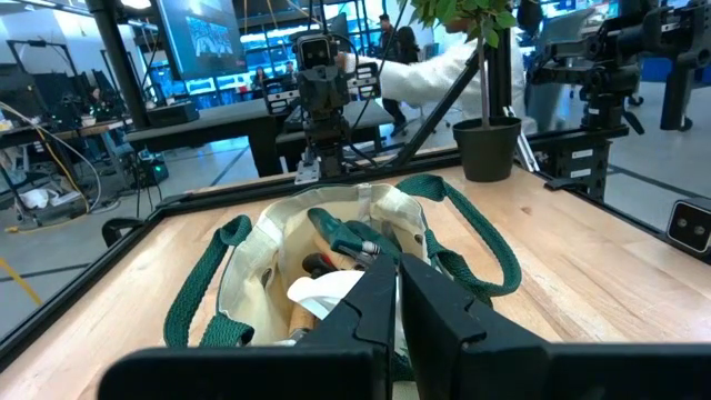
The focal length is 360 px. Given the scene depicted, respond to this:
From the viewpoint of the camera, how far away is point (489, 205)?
55.1cm

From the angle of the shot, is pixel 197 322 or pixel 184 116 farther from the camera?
pixel 184 116

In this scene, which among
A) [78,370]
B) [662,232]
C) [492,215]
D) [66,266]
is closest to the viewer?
[78,370]

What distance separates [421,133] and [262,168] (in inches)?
22.28

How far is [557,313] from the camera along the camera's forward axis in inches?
12.46

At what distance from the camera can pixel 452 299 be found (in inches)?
2.91

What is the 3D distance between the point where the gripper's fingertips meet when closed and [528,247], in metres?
0.37

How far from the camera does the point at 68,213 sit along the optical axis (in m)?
3.86

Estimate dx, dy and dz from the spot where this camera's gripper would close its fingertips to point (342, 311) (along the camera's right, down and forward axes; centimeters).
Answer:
(-1.3, 0.2, -4.0)

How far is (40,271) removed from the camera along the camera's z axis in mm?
2691

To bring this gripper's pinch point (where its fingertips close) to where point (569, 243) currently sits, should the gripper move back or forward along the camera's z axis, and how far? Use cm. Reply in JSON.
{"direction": "forward", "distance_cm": 30.6}

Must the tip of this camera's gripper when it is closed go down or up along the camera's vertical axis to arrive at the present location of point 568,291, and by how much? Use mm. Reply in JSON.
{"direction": "down", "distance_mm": 65}

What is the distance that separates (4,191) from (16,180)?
0.55 m

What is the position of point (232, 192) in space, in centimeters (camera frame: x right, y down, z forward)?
(-28.0, -2.4, 80.1)

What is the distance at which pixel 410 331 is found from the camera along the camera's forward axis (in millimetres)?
91

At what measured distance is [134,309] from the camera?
441 mm

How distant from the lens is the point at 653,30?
595 mm

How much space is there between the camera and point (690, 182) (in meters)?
2.27

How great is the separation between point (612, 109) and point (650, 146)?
9.608 feet

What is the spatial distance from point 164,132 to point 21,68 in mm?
4131

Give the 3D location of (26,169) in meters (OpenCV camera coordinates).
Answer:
(-3.382, -0.347, 3.620)

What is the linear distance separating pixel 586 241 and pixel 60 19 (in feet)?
20.47

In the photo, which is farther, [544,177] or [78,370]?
[544,177]

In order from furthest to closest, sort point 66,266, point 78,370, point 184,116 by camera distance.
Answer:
point 66,266, point 184,116, point 78,370

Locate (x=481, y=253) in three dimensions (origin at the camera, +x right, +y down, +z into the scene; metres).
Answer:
(0.146, 0.060, 0.426)

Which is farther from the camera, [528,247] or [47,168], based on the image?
[47,168]

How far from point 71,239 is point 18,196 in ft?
3.52
